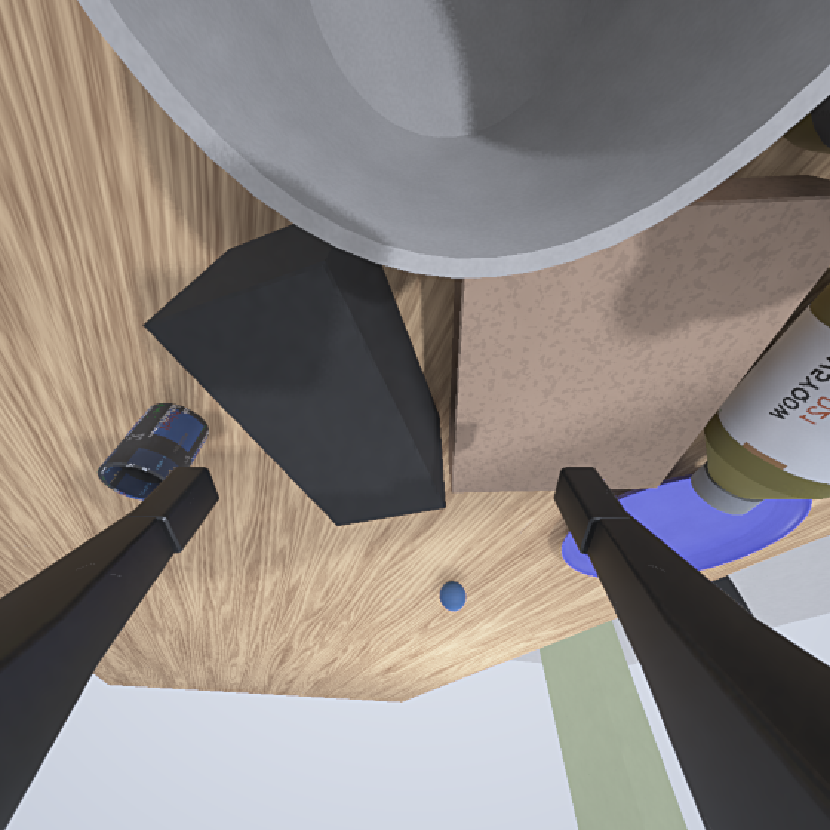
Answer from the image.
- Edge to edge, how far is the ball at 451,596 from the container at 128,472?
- 26.9 cm
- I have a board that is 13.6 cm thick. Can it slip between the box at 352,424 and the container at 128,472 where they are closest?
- Nope
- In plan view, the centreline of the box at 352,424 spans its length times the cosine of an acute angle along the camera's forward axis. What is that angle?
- 18 deg
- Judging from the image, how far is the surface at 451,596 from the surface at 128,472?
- 29.3 cm
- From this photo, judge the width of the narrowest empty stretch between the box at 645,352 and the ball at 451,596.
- 19.9 cm
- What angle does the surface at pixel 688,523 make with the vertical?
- 90 deg
